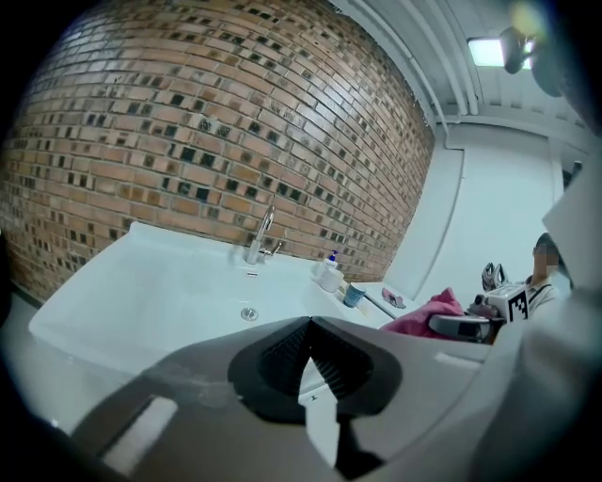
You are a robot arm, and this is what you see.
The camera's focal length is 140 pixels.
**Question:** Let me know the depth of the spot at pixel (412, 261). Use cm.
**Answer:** That's 111.3 centimeters.

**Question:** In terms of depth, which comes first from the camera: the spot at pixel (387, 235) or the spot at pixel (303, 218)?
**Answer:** The spot at pixel (303, 218) is closest.

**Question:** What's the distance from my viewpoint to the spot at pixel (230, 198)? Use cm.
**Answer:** The spot at pixel (230, 198) sits about 50.4 centimeters away.

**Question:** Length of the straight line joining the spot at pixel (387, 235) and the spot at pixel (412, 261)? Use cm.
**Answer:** Close to 38.4 centimeters.

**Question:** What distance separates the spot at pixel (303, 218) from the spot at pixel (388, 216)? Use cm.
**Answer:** I get 73.2 centimeters.

